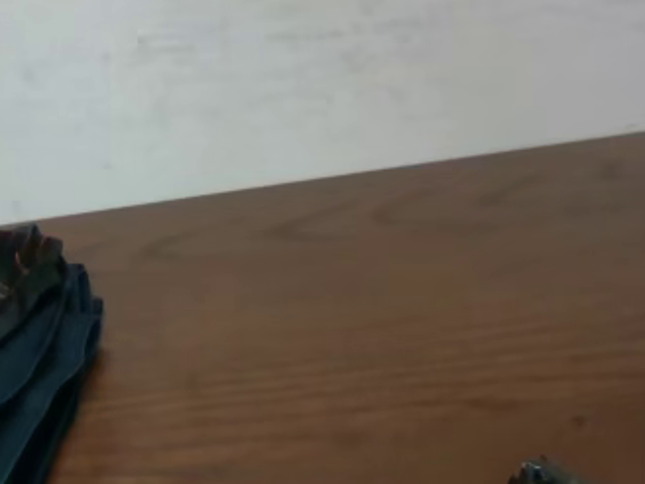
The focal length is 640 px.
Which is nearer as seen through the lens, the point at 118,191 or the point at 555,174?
the point at 118,191

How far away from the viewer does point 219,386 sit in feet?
1.231

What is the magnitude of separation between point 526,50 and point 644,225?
21.9 centimetres

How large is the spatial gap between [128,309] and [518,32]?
1.556 feet

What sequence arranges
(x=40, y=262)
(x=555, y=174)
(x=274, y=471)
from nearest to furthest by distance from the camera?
(x=274, y=471) → (x=40, y=262) → (x=555, y=174)

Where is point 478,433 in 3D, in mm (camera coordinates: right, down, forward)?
(81, 102, 352)

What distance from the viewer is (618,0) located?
27.66 inches

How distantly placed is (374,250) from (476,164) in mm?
220

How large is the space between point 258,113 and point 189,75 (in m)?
0.076

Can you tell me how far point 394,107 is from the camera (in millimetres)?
664

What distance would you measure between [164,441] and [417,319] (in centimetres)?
19.3

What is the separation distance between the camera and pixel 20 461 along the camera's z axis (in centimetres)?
26.9

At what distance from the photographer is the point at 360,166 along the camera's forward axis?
0.678 metres

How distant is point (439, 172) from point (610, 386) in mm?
331

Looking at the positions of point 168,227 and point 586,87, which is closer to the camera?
point 168,227

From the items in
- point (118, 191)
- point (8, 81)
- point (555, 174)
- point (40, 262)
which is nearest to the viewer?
point (40, 262)

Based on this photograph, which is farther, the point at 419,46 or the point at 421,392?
the point at 419,46

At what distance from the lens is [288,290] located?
0.474 m

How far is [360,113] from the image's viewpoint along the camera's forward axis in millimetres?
653

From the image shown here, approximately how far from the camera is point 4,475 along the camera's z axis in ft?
0.819

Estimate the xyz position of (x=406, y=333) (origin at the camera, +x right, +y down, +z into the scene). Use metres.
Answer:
(0.052, 0.060, 0.430)

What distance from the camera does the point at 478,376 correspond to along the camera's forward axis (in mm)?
394

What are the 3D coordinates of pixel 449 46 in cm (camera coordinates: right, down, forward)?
(11.9, -18.9, 65.8)
